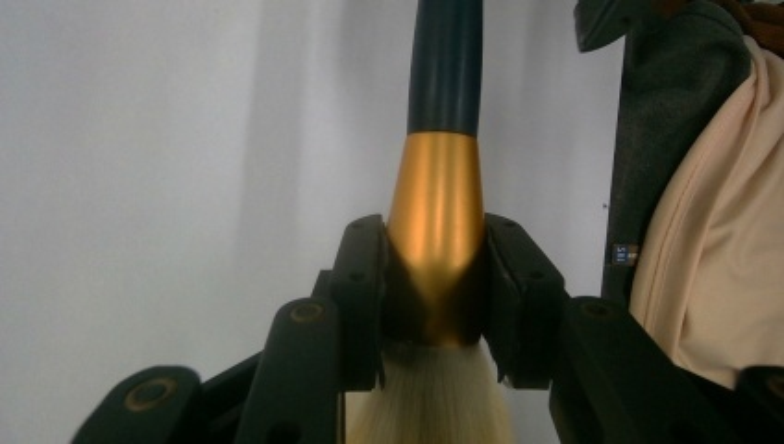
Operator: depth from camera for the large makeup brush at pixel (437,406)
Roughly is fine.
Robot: 7 cm.
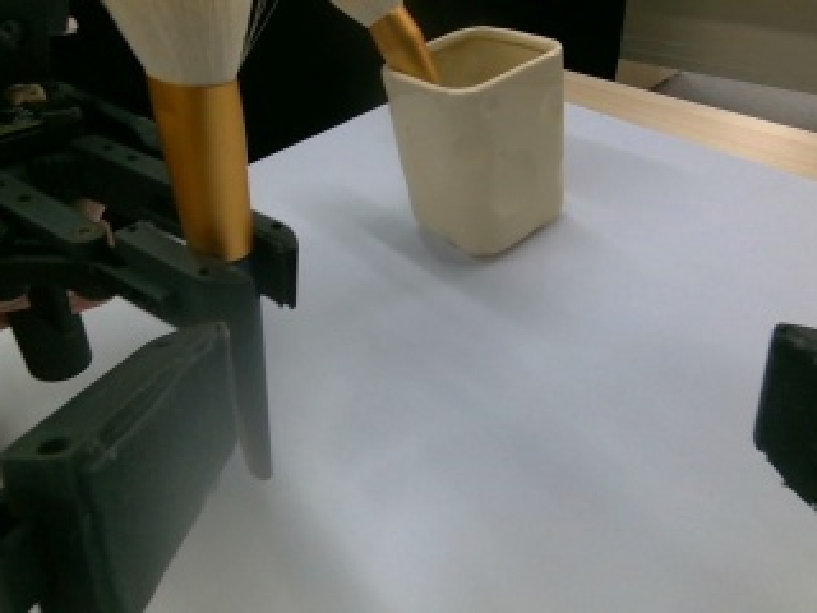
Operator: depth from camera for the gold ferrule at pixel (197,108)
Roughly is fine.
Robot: 12 cm.
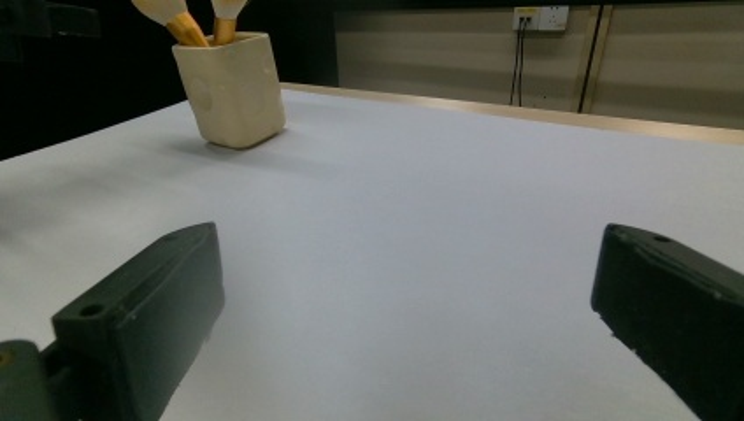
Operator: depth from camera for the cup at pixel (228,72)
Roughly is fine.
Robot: 37 cm.
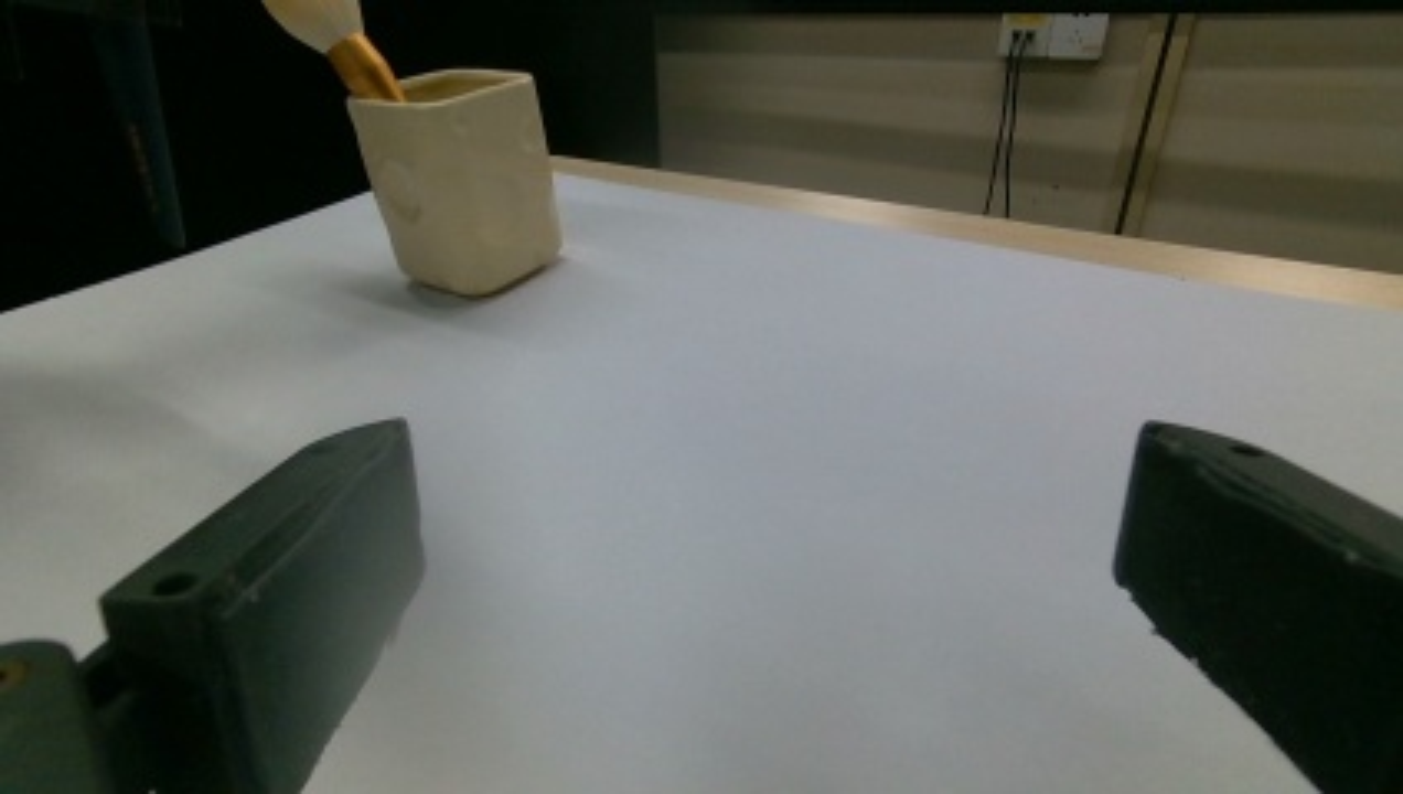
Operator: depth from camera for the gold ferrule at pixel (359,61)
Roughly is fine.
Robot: 37 cm.
